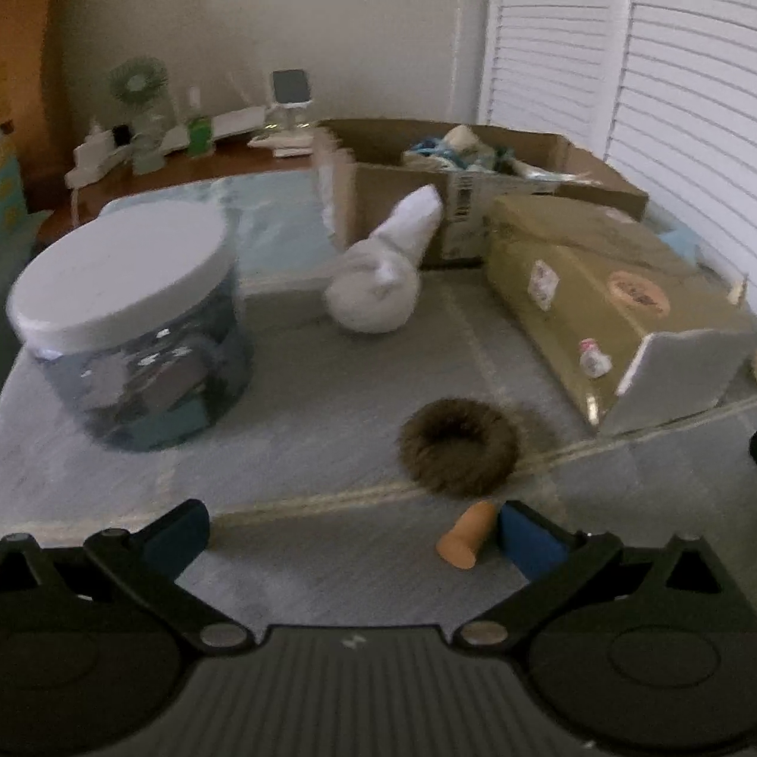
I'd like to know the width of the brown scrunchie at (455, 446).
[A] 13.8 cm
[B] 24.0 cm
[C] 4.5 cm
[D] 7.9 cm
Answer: C
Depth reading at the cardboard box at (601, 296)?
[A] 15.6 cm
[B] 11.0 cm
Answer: A
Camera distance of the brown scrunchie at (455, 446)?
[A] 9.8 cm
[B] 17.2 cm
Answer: B
